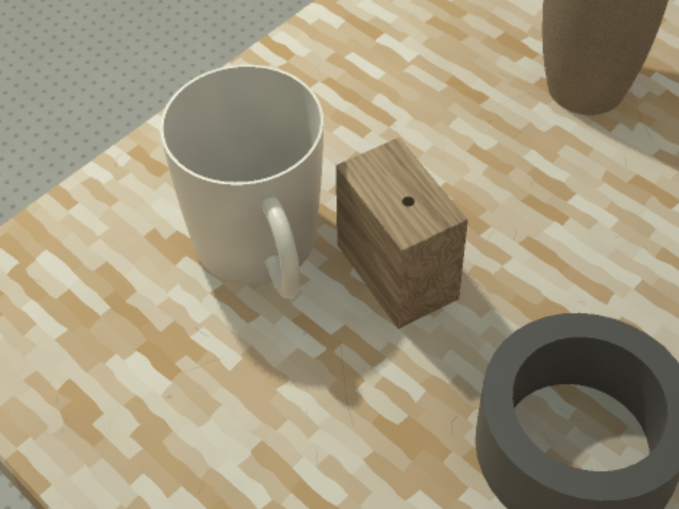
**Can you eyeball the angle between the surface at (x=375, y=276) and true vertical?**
Approximately 0°

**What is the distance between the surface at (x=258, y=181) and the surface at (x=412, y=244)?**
Approximately 9 cm

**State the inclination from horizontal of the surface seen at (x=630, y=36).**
Approximately 87°

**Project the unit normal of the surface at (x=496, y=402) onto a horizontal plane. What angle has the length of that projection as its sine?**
Approximately 0°

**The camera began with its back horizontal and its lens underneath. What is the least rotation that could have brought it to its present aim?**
Approximately 37°

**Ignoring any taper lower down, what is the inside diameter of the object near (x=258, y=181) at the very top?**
Approximately 9 cm

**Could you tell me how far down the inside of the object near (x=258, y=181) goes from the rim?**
Approximately 10 cm

